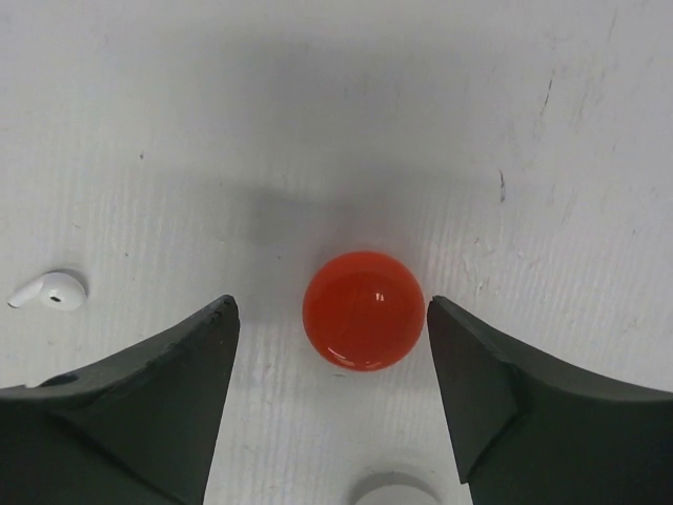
Pixel 291,236 has a depth from the camera of 0.18 m.
The real-world distance between pixel 190,39 and pixel 9,179 is approximately 0.10 m.
Pixel 497,258 and pixel 312,384 are 0.10 m apart.
The depth at pixel 9,179 is 0.17 m.
By my estimate, pixel 497,258 is 0.18 m from the camera.
